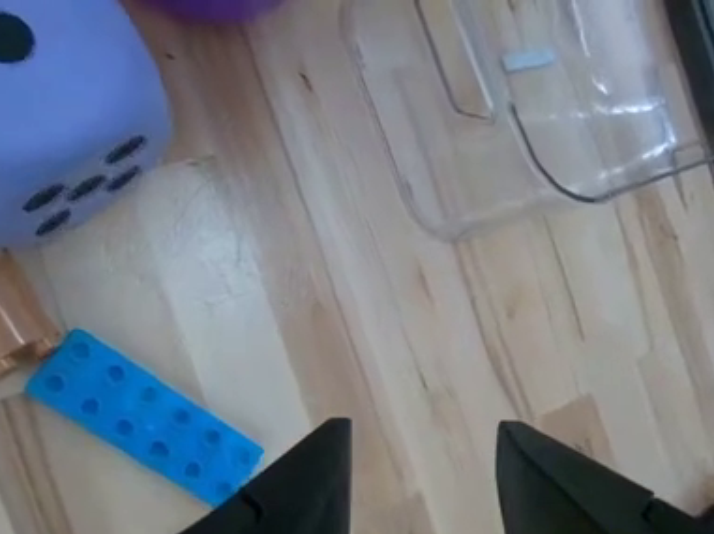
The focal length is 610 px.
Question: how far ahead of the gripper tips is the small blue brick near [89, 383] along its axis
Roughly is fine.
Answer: around 13cm

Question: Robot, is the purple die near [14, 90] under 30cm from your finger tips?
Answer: yes

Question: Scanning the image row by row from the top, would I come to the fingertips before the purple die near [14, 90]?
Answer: no

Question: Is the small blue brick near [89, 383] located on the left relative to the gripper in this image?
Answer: yes

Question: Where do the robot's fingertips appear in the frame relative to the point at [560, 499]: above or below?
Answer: above

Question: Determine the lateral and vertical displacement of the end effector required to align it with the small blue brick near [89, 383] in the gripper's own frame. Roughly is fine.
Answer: 12cm left, then 5cm down

